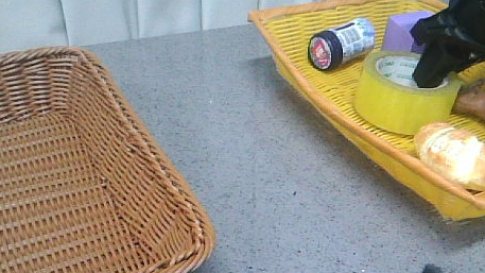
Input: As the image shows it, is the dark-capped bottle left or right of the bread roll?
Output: left
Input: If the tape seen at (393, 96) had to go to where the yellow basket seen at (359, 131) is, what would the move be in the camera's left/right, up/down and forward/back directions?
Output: left 4.6 cm, down 4.8 cm and back 7.3 cm
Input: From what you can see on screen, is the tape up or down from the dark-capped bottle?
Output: down
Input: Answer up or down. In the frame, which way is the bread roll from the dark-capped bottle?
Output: down
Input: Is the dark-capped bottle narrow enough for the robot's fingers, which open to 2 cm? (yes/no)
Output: no
